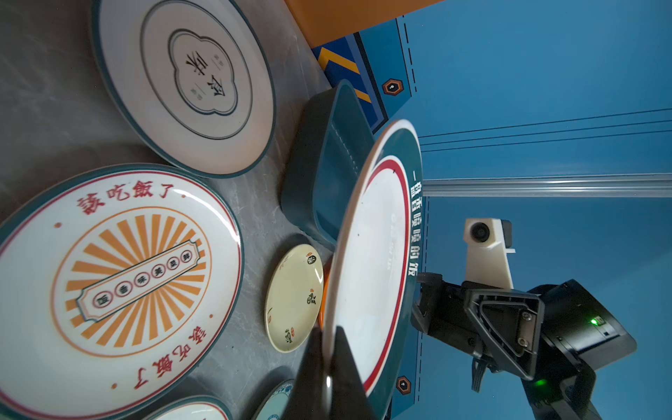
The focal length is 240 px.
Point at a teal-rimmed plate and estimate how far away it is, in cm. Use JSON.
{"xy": [180, 57], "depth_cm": 21.8}
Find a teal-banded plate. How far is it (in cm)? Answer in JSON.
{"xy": [376, 256], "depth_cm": 16.9}
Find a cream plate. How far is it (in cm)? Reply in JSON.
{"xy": [295, 289], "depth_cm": 38.8}
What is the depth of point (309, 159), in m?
0.325
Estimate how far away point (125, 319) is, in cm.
18.8
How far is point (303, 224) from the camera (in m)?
0.333
